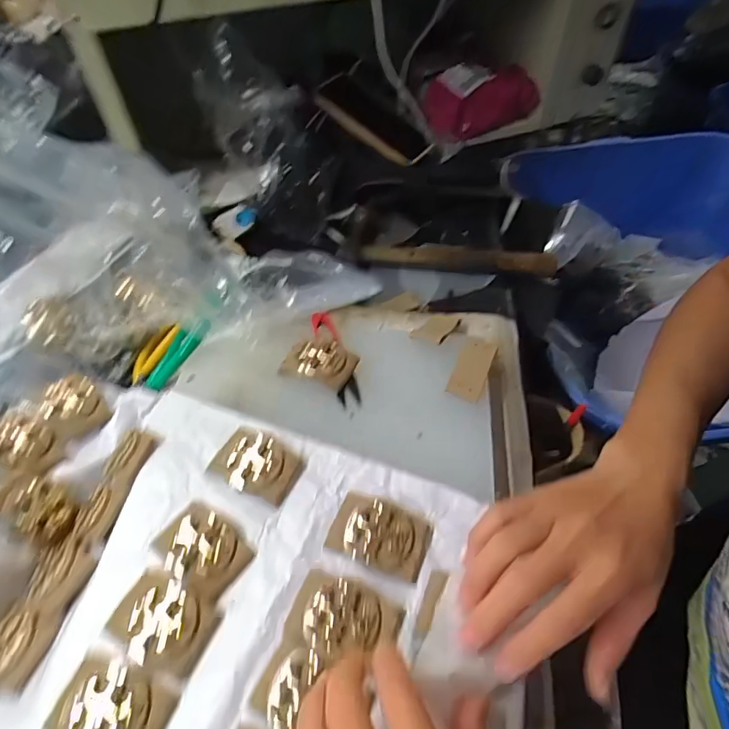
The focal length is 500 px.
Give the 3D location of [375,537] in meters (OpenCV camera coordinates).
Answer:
(0.007, 0.111, 0.317)

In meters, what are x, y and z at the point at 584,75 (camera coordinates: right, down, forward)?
(0.311, -0.408, 0.701)

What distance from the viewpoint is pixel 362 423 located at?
0.387 meters

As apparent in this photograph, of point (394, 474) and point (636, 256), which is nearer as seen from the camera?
point (394, 474)

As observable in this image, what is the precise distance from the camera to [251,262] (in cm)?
46.5

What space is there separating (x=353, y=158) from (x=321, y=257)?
0.190m

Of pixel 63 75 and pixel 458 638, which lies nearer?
pixel 458 638

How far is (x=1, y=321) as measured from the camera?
44.9 cm

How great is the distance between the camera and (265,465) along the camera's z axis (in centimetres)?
35.0

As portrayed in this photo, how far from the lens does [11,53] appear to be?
2.528 ft

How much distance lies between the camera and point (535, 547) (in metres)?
0.266

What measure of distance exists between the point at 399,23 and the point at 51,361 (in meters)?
0.512

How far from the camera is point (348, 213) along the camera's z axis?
1.954 ft

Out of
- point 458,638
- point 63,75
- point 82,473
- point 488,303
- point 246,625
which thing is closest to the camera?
point 458,638

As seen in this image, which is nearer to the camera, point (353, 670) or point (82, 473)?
point (353, 670)

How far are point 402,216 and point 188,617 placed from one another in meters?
0.481

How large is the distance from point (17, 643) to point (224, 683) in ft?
0.473

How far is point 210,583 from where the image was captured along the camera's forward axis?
1.008ft

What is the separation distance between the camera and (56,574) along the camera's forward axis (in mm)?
332

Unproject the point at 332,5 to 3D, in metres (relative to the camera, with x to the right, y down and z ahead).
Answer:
(-0.033, -0.375, 0.519)

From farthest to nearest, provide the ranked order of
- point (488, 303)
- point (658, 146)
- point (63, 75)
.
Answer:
point (658, 146) > point (63, 75) > point (488, 303)

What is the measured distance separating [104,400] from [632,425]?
41.4 cm

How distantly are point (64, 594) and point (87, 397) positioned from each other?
6.25 inches
